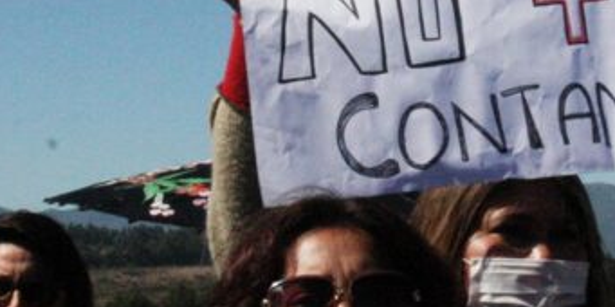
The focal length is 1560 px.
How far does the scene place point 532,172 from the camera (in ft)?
11.9

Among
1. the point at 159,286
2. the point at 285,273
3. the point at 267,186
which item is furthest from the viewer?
the point at 159,286

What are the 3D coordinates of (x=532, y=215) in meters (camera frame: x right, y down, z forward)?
(0.51, 0.14, 3.54)

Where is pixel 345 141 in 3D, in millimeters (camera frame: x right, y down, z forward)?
(90, -28, 3712)

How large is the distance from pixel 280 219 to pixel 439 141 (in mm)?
640

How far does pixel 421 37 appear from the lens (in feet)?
12.4

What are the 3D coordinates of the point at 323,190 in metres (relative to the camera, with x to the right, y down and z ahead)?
(0.04, 0.08, 3.58)

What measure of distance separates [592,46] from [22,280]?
5.85 ft

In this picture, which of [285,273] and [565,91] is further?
[565,91]

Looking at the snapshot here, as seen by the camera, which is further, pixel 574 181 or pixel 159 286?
pixel 159 286

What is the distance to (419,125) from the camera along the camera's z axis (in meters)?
3.71

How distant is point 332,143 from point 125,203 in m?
5.66

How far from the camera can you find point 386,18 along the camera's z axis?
381cm

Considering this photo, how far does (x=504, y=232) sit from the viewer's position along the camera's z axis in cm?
352

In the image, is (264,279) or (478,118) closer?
(264,279)

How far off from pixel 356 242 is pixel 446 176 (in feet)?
2.08

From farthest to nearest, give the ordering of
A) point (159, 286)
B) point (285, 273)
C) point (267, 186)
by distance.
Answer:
1. point (159, 286)
2. point (267, 186)
3. point (285, 273)

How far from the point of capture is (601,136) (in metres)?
3.70

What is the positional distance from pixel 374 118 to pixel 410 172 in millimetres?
162

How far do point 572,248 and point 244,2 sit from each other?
39.8 inches

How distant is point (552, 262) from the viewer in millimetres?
3421

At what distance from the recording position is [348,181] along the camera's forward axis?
3.68 m

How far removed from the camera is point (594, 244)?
353 cm
